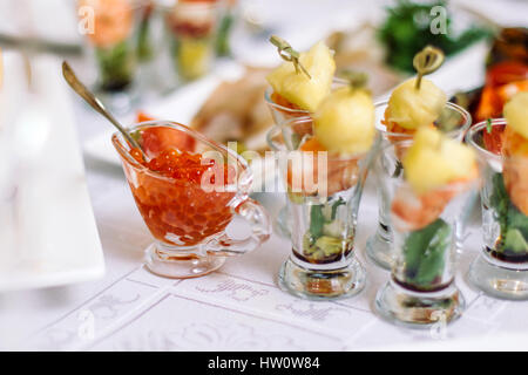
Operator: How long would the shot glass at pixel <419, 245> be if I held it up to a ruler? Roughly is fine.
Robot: Roughly 8 cm.
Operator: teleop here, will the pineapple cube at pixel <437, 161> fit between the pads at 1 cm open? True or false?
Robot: False
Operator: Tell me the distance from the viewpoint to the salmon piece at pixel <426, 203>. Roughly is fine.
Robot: It's 47 cm away.
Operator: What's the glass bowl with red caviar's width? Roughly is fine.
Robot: Somewhere near 6 cm.
